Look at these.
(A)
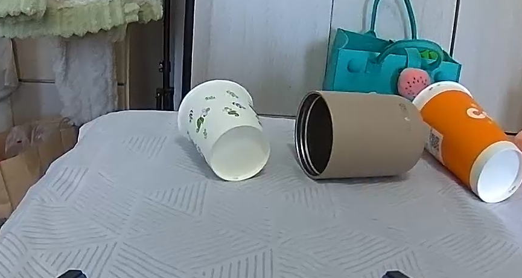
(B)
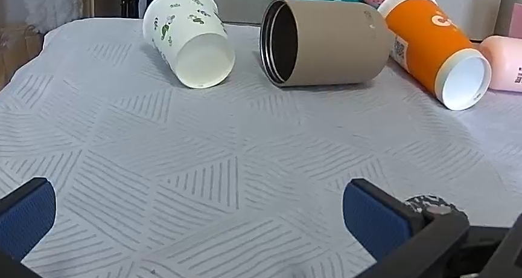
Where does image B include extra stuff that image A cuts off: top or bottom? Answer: bottom
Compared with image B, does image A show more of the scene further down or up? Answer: up
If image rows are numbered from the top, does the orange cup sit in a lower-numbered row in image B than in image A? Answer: yes
